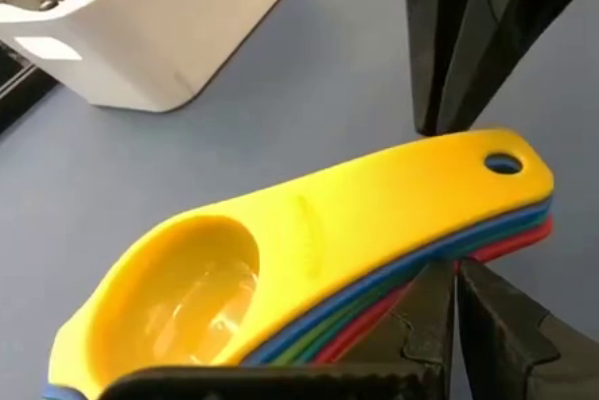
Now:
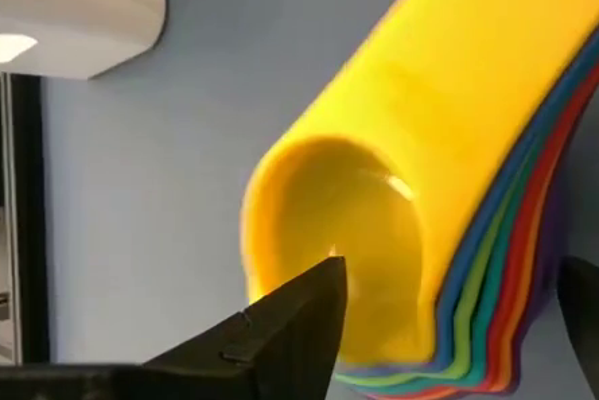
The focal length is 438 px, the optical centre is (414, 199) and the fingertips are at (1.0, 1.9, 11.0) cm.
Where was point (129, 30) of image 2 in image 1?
[153, 92]
